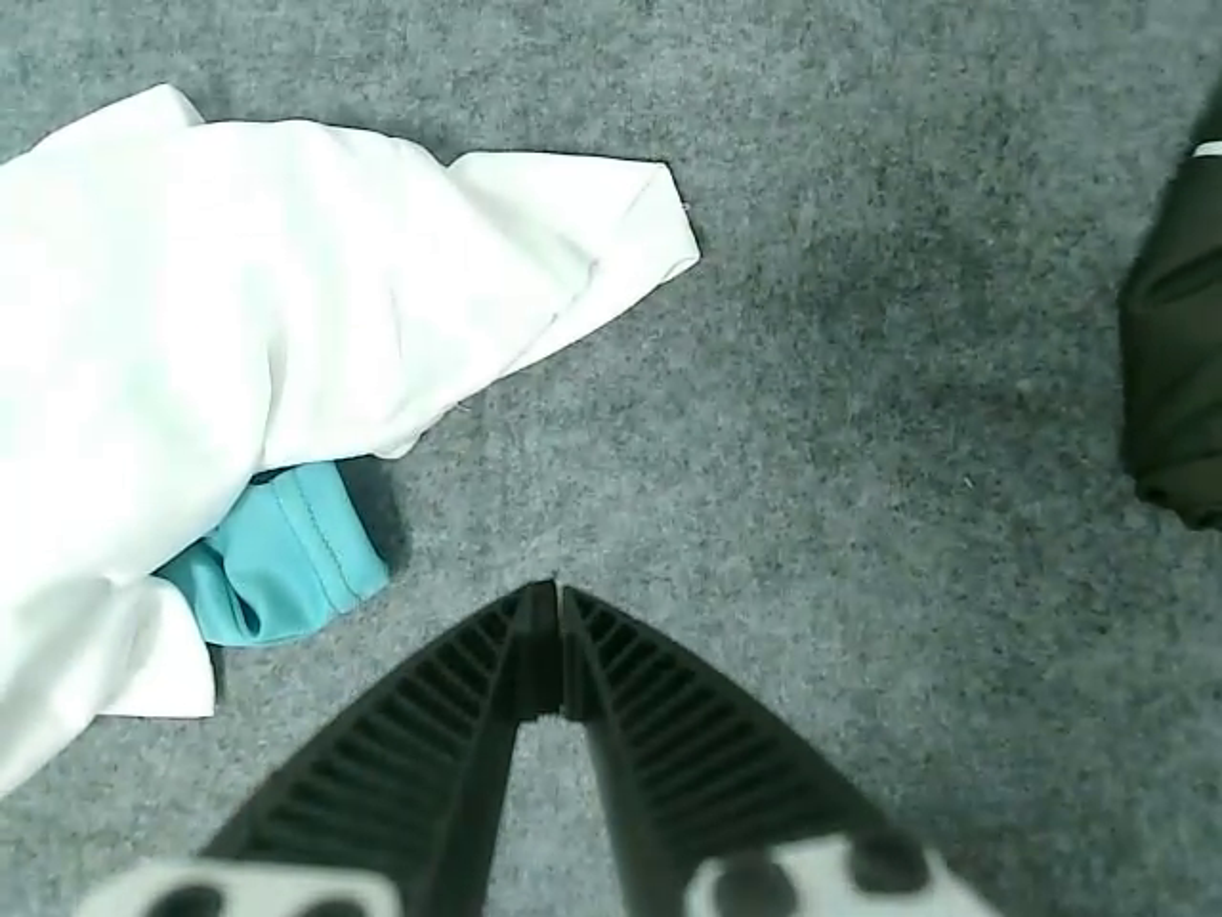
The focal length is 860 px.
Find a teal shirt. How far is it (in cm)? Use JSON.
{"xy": [277, 579], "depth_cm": 24.5}
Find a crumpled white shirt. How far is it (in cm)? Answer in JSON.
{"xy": [270, 325], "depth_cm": 22.6}
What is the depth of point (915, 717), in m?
0.247
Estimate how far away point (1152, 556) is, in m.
0.241
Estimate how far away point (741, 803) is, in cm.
8.6
